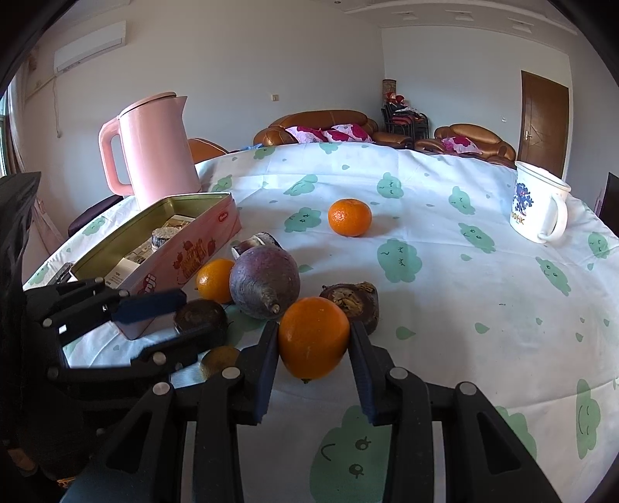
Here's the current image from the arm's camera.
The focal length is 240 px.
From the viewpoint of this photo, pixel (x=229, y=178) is 17.3in away.
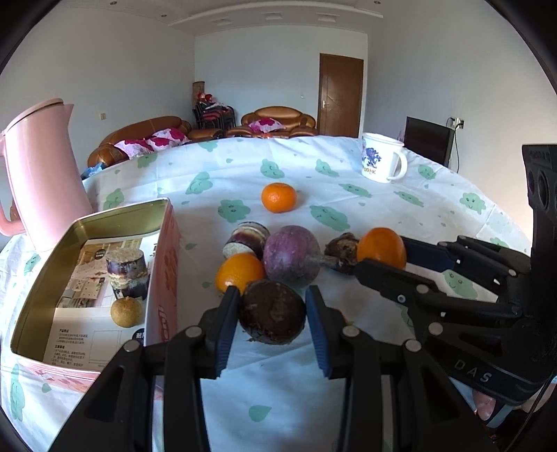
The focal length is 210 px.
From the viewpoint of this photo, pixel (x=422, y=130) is 52.2in away.
